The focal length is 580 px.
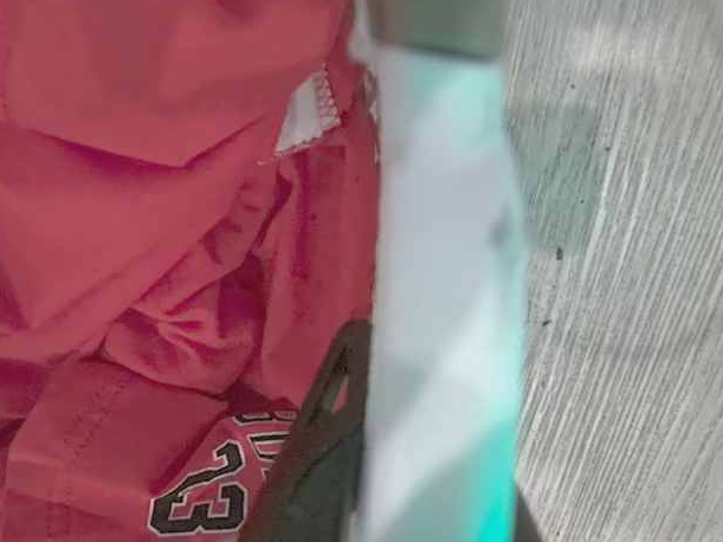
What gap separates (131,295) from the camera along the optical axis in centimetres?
18.0

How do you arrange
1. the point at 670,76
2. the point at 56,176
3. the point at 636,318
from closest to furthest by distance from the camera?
the point at 56,176 → the point at 670,76 → the point at 636,318

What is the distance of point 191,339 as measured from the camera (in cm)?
19.5

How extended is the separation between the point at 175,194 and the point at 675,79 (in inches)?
6.16

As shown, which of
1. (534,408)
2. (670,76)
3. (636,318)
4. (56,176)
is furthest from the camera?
(534,408)

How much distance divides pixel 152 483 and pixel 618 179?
183 mm

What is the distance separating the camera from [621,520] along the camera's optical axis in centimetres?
23.7

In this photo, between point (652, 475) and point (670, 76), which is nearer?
point (670, 76)

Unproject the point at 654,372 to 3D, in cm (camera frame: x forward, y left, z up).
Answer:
(21.2, -10.8, -3.7)

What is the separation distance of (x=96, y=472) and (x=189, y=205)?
93mm

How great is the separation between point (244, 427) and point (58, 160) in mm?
103

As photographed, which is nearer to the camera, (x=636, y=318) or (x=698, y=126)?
(x=698, y=126)

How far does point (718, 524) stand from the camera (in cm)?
22.7

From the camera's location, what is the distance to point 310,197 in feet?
0.597

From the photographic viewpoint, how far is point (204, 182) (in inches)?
6.28

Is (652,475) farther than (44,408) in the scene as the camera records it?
Yes

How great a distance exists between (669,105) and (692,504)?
0.155m

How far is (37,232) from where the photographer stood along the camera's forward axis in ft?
0.532

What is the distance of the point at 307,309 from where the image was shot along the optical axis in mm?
195

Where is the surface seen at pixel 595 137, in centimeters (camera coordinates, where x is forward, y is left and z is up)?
(18.9, -7.8, 4.4)

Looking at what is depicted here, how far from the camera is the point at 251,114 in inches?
6.01

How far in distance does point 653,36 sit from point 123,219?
6.62 inches

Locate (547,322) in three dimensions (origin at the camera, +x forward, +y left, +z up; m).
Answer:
(0.215, -0.068, -0.019)
